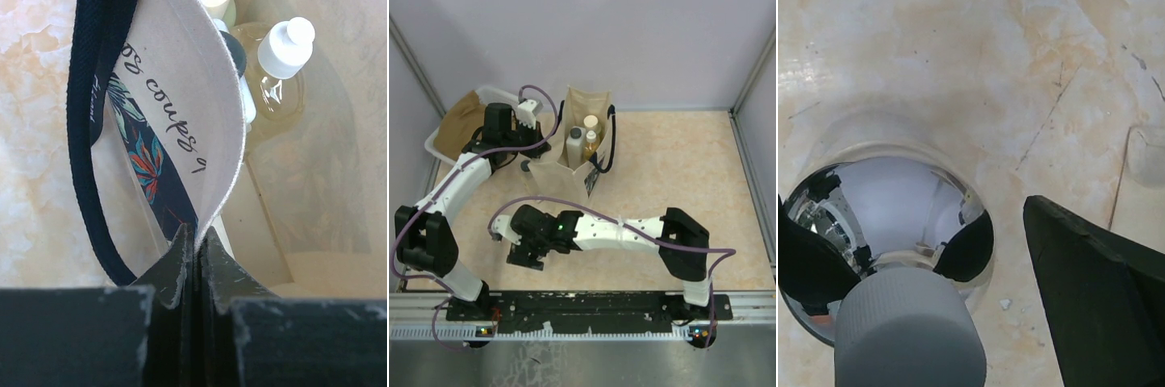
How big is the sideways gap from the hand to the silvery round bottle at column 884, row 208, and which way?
Left: 0.5 centimetres.

